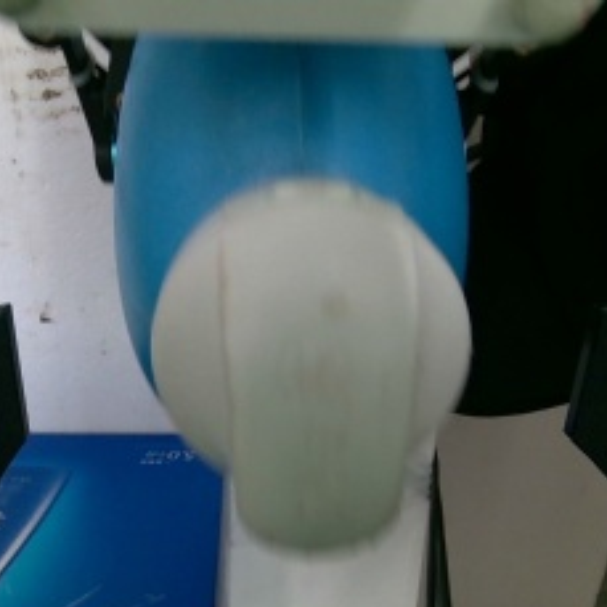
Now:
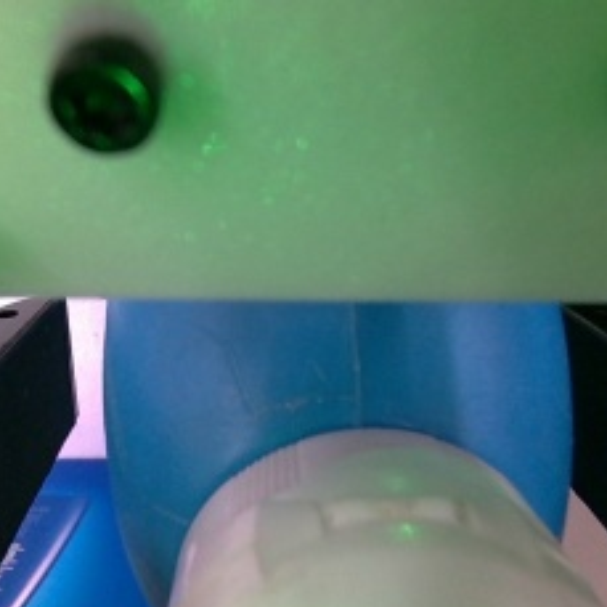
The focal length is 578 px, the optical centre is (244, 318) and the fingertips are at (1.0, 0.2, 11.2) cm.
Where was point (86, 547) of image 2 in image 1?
[68, 513]
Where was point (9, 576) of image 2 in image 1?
out of view
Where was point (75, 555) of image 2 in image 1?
[58, 520]
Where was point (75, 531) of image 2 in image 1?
[58, 497]
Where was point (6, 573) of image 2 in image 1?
out of view
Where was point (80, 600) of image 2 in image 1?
[62, 562]
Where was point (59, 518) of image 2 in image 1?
[41, 486]
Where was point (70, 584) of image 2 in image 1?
[52, 547]
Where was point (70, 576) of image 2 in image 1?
[52, 540]
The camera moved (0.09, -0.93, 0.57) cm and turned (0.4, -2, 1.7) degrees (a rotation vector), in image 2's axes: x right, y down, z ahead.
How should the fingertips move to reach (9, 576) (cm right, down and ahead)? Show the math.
In image 1: out of view, so can't triangulate
Depth ≈ 28.3 cm
Right of the camera ≈ -11.6 cm
Down from the camera ≈ 12.8 cm
Offset = (right, down, depth) - fingertips = (-11.6, 12.8, 28.3) - (1.0, 0.2, 11.2) = (-12.6, 12.6, 17.1) cm
Between the fingers? no
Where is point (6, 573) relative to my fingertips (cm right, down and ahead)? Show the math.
In image 1: out of view, so can't triangulate
Depth ≈ 28.4 cm
Right of the camera ≈ -11.8 cm
Down from the camera ≈ 12.7 cm
Offset = (right, down, depth) - fingertips = (-11.8, 12.7, 28.4) - (1.0, 0.2, 11.2) = (-12.8, 12.5, 17.2) cm
Between the fingers? no
